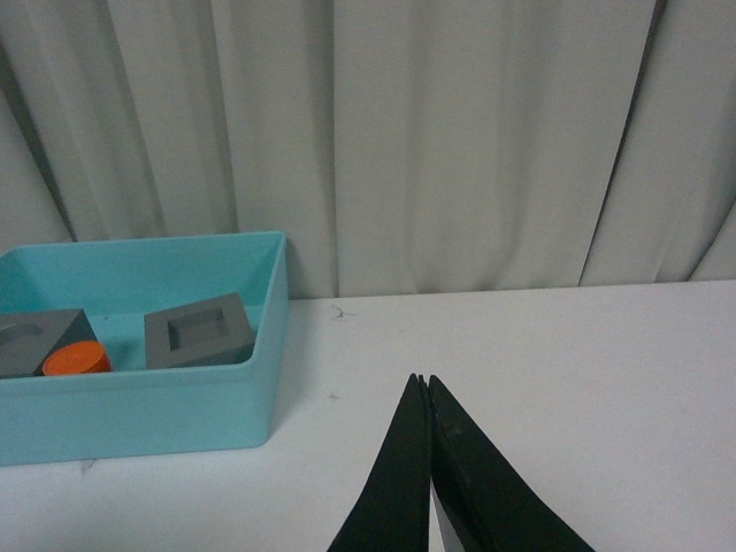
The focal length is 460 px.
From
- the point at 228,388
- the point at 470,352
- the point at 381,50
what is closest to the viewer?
the point at 228,388

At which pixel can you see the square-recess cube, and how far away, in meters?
(198, 329), 0.430 meters

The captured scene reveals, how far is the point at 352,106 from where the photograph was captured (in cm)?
45.1

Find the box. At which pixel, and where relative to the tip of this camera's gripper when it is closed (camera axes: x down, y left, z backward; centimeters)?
(139, 407), offset (7.6, 18.7, -25.4)

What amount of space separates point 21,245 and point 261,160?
0.309 metres

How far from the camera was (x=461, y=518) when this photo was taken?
70 millimetres

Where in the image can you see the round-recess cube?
(29, 343)

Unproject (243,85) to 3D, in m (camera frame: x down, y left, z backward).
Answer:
(-0.189, 0.121, -0.440)

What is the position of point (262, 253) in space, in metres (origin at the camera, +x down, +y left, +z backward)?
(-0.033, 0.125, -0.539)

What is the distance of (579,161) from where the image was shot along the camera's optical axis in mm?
496

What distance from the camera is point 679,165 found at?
0.497 m

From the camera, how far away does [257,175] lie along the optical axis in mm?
496

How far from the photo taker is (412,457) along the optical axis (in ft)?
0.240

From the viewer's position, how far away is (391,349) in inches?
20.06

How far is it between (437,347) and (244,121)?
31.4 centimetres

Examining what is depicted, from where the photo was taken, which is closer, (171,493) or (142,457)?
(171,493)

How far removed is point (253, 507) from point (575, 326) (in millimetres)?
402

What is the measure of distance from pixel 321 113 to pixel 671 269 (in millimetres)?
495

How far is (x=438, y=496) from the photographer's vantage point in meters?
0.085

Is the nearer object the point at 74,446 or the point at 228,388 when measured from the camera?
the point at 228,388
